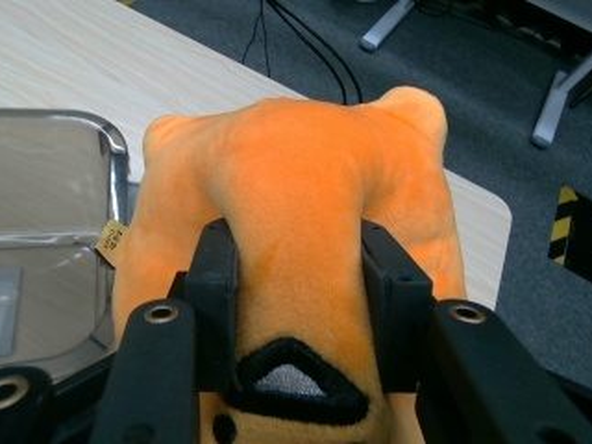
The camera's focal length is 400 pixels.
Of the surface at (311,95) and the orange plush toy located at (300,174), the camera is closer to the orange plush toy located at (300,174).
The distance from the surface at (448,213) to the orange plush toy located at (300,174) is 5.9 cm.
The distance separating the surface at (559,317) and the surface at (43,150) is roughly 136.3 cm.
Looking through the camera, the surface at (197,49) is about 48.9 cm away.
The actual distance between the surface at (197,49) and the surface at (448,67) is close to 152.3 cm.
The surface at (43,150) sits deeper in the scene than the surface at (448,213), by 13.0 cm.
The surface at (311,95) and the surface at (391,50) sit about 49.0 cm from each other.
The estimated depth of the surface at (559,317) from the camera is 121.4 cm.
